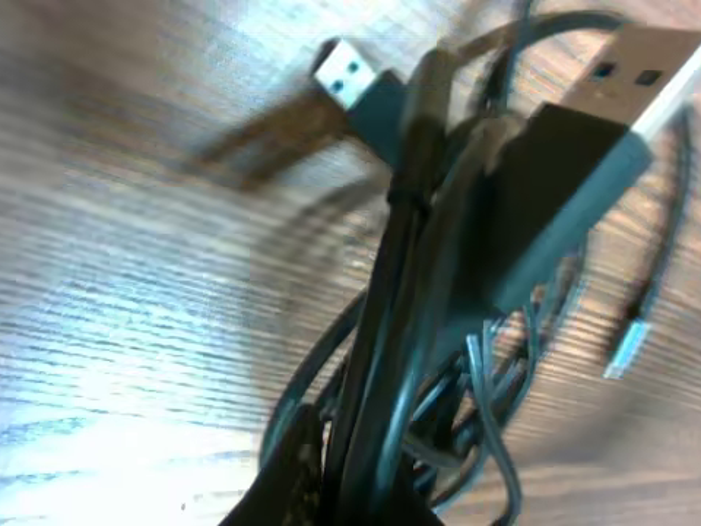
Quick check: how far is pixel 263,94 from the broad plug at 612,95?
(A) 2 in
(B) 3 in
B
Straight-line distance, pixel 281,313 to the small plug at 345,66?
(A) 3 in
(B) 5 in
A
Compare the depth of pixel 698,433 and the broad plug at 612,95. Which is farther?
(A) the broad plug at 612,95
(B) pixel 698,433
B
Quick one: pixel 177,411 nearer the lens than pixel 263,94?
(A) Yes
(B) No
B
For pixel 152,431 and pixel 183,193, which is farther from the camera?
(A) pixel 183,193
(B) pixel 152,431
B
What's the extra depth of pixel 281,313 beyond the small plug at 345,66?
(A) 4 in
(B) 2 in
(C) 1 in
C
For this image, determine the depth of pixel 415,57.
(A) 5 in
(B) 3 in
A
Estimate the real-world distance between pixel 177,411 and pixel 415,57.
5 in
